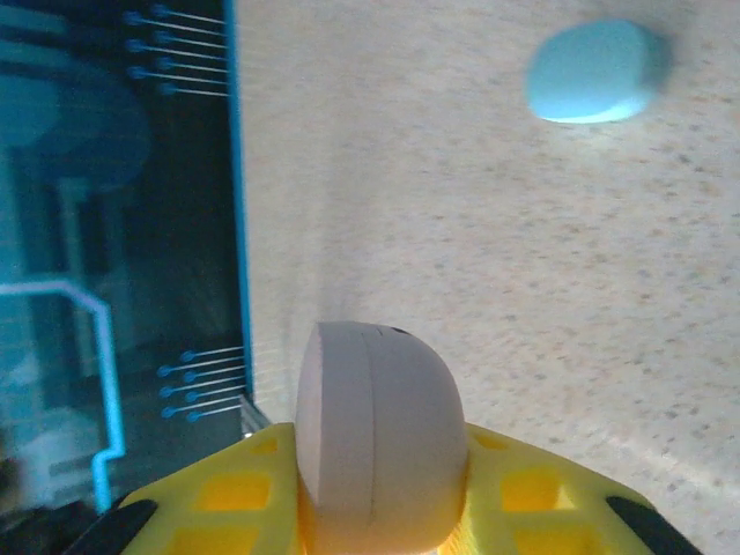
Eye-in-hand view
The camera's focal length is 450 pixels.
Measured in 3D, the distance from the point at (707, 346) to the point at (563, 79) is 5 inches.
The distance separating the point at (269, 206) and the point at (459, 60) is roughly 15 inches.
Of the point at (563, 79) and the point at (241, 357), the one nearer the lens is the point at (563, 79).
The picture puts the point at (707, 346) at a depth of 7 inches.
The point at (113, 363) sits 28 inches from the camera.
